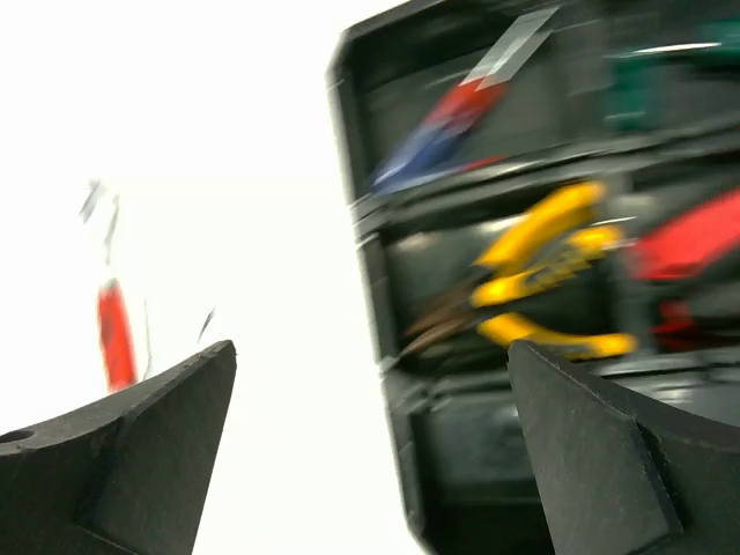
The surface at (586, 180) lies at roughly 26.2 cm from the camera.
Between the black tray @ (376, 289) and the surface at (190, 402), the greater distance from the camera belongs to the black tray @ (376, 289).
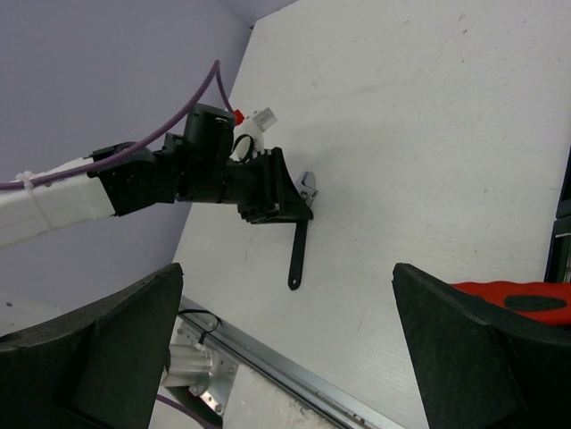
The red handle @ (513, 296) lies at roughly 27.5 cm from the camera.
Between the surface at (343, 223) and the surface at (126, 151), the greater distance from the camera belongs to the surface at (343, 223).
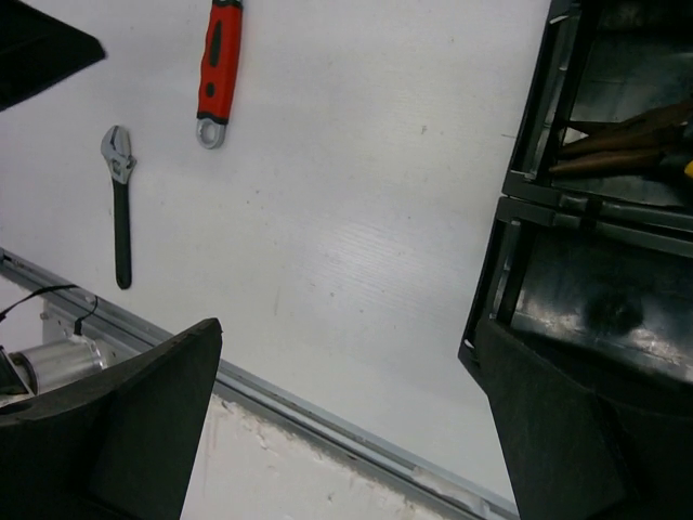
The surface at (532, 365) lies at roughly 10.3 cm from the camera.
Between the surface at (505, 353) and the tray @ (585, 294), the greater distance from the camera belongs to the tray @ (585, 294).
